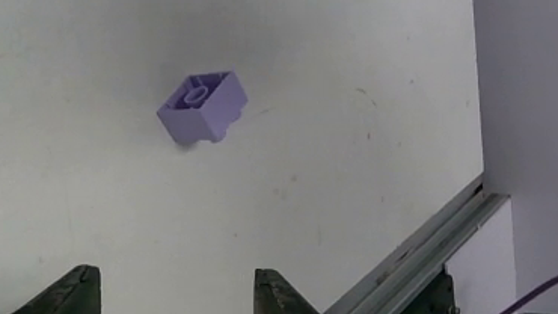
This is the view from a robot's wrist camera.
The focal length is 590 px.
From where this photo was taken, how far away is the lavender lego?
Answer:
284 mm
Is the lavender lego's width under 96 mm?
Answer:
Yes
